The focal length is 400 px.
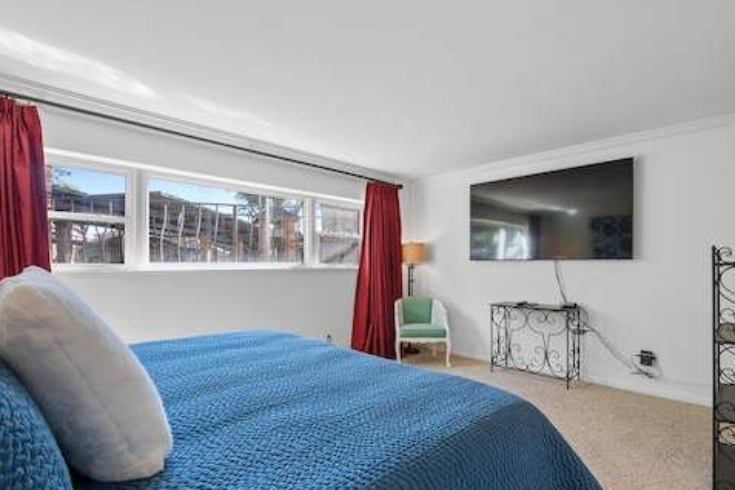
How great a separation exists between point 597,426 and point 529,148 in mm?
2463

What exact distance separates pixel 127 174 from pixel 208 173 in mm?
602

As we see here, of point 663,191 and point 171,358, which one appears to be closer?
point 171,358

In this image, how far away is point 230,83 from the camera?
251 centimetres

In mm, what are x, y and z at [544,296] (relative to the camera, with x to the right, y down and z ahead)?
(1779, 529, 3967)

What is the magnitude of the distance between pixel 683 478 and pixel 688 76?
229 centimetres

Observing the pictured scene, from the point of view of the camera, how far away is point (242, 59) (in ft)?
7.32

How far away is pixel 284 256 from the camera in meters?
4.14

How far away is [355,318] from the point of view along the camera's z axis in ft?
14.5

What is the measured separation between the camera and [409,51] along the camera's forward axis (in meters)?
2.17

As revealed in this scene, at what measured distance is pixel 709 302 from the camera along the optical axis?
9.97 feet

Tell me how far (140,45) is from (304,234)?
244 centimetres

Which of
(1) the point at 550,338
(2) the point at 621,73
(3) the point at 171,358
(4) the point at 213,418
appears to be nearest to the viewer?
(4) the point at 213,418

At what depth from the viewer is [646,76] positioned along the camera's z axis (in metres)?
2.44

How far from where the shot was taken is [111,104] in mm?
2800

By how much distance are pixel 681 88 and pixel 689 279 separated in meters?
1.52

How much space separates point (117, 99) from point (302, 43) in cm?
151

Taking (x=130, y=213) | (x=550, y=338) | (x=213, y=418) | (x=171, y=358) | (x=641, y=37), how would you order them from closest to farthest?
1. (x=213, y=418)
2. (x=171, y=358)
3. (x=641, y=37)
4. (x=130, y=213)
5. (x=550, y=338)

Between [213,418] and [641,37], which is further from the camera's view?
[641,37]

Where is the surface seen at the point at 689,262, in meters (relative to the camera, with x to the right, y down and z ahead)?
(2.59, 0.15, 3.18)

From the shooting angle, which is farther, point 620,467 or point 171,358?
point 620,467

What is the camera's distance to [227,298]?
137 inches

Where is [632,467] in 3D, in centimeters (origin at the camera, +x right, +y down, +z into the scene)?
(144, 122, 211)
